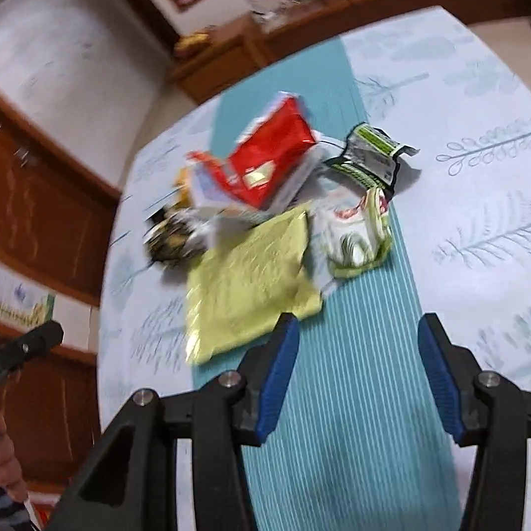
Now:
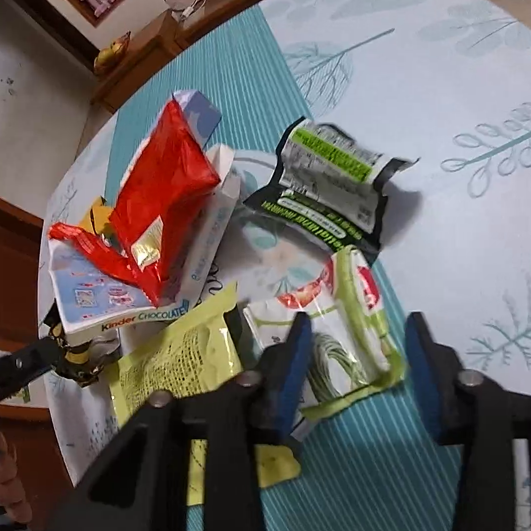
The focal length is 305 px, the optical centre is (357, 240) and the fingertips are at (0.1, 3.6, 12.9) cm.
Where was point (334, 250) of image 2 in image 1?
[368, 188]
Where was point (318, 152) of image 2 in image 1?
[369, 140]
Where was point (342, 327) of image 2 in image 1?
[365, 230]
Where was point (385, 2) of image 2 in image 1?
[428, 52]
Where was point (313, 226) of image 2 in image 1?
[360, 177]
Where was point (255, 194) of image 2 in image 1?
[329, 160]
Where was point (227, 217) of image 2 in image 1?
[310, 170]
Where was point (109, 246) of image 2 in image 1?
[226, 174]
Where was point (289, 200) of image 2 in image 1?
[348, 165]
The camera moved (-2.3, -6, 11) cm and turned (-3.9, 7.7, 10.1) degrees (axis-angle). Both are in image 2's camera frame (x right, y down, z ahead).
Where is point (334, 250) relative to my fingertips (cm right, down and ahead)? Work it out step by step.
In image 1: (368, 188)
Lens distortion: small
Without the rotation = (368, 188) rotated by (3.9, -7.7, -10.1) degrees = (316, 169)
Shift in y = 169 - 250 = -81 px
Pixels from centre = 169 - 240 = -71 px
Depth = (focal length * move down - pixels from centre * move ahead) / shift = (305 * (-6) - (-71) * 11) / (-81) = (-1830 - (-781)) / (-81) = -1049 / (-81) = 13.0 cm
Right of the camera = (x - centre x) * depth / focal length = (334 - 357) * 13.0 / 305 = -1.0 cm
Down from the camera = (y - centre y) * depth / focal length = (250 - 240) * 13.0 / 305 = 0.4 cm
Offset = (right, down, depth) - fingertips = (-1.0, 0.4, 13.0) - (0.1, 3.6, 12.9) = (-1.1, -3.2, 0.1) cm
Between the fingers? no
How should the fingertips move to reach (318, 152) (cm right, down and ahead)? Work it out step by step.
In image 1: (369, 140)
Lens distortion: too large to triangulate
Estimated depth: about 13.9 cm
Right of the camera: about -1.8 cm
Down from the camera: about -4.2 cm
Offset = (right, down, depth) - fingertips = (-1.8, -4.2, 13.9) - (0.1, 3.6, 12.9) = (-1.9, -7.8, 1.0) cm
Between the fingers? no
